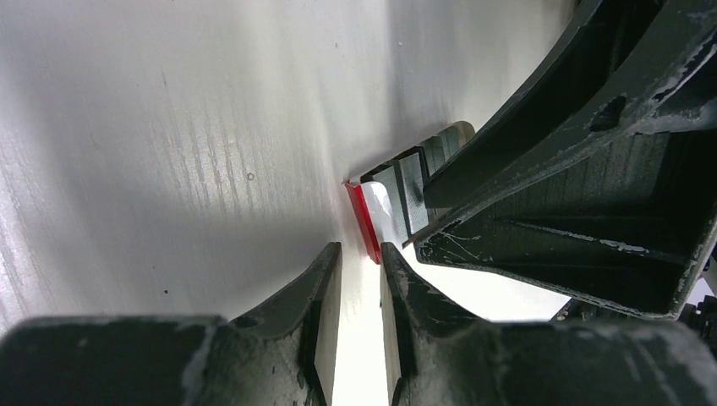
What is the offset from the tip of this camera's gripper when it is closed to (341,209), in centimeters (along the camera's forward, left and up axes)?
(0.3, 0.8, 1.6)

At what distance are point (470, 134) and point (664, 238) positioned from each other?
0.104 meters

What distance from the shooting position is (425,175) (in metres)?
0.170

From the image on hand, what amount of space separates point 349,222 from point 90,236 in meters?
0.089

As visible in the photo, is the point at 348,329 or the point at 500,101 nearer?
the point at 348,329

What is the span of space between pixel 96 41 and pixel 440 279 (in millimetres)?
178

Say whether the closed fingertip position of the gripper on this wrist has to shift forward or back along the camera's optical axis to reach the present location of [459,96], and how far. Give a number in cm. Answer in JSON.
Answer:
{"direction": "forward", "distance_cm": 4.2}

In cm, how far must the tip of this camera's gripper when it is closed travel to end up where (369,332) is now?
4.9

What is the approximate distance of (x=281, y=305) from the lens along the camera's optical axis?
3.31 inches

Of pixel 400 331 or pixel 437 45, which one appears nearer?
pixel 400 331

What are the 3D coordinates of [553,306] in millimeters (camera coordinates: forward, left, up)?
(313, -164, -89)

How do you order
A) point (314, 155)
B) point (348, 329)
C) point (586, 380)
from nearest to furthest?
point (586, 380), point (314, 155), point (348, 329)

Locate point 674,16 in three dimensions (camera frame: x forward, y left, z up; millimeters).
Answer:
(74, -63, 38)

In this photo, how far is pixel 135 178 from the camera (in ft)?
0.341

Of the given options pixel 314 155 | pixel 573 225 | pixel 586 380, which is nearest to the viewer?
pixel 586 380

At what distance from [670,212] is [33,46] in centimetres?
16.8

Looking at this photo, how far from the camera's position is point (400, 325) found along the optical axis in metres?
0.087

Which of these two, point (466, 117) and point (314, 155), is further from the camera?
point (466, 117)

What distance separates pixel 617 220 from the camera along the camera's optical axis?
0.106 metres

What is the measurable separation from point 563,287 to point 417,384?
0.077 metres

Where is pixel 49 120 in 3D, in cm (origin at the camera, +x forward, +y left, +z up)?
(9.0, 7.9, 2.1)

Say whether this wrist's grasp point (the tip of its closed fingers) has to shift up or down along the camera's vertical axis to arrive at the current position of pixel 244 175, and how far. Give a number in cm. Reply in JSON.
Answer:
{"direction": "up", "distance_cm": 2.8}

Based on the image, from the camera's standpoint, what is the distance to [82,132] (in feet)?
0.310

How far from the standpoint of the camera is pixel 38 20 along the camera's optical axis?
0.087 metres

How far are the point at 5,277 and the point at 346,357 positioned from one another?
0.122 meters

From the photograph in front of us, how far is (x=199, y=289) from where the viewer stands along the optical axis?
0.120m

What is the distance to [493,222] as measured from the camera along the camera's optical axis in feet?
0.398
